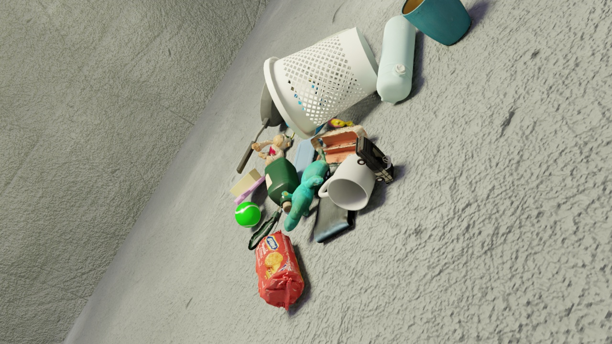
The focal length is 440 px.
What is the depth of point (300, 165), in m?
0.984
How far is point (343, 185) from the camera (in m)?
0.732
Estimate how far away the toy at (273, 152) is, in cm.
119.4
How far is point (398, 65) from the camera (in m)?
0.837
